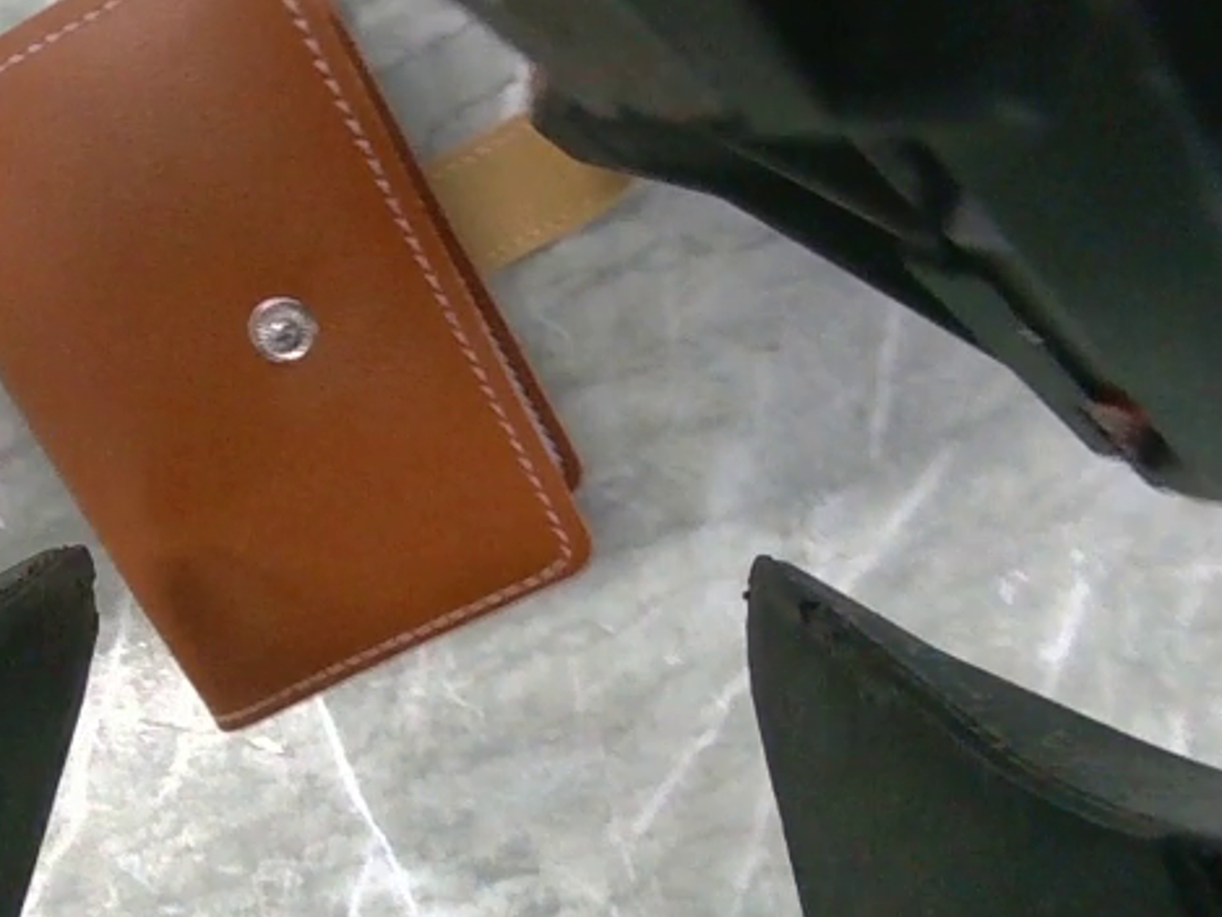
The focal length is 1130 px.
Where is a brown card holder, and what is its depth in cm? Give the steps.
Location: (178, 230)
Opposite edges: (58, 2), (408, 648)
Size in pixels = √((408 − 58)² + (648 − 2)²) = 735 px
Real size ≈ 10.3 cm
Distance = focal length × real size / size in pixels = 1130 × 10.3 / 735 = 15.8 cm
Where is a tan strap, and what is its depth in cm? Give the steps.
Location: (517, 188)
Opposite edges: (496, 125), (558, 237)
Size in pixels = √((558 − 496)² + (237 − 125)²) = 128 px
Real size ≈ 2.1 cm
Distance = focal length × real size / size in pixels = 1130 × 2.1 / 128 = 18.5 cm
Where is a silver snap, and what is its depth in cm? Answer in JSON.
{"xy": [285, 326], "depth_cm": 15.9}
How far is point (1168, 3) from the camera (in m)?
0.036
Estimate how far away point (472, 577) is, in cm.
16.7
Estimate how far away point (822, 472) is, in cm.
20.7
